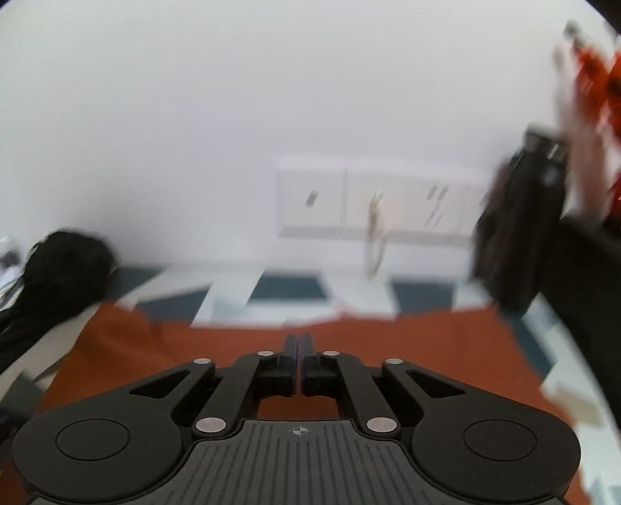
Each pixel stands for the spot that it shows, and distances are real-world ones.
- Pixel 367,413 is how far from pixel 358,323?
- 25.6 cm.
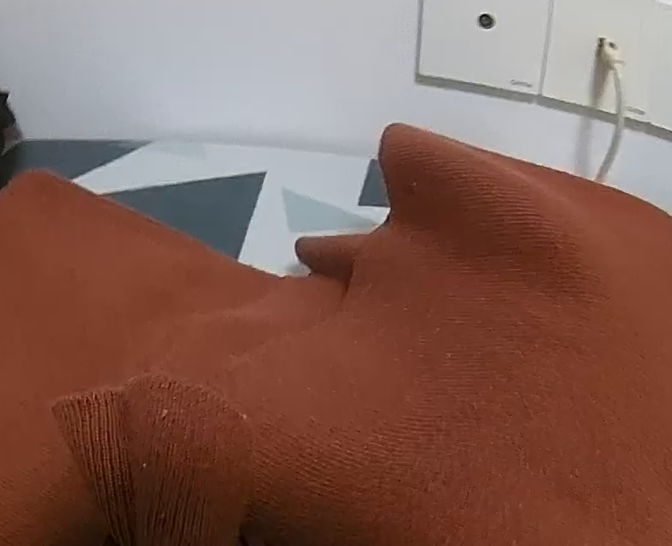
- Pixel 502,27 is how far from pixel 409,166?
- 24.7 cm.
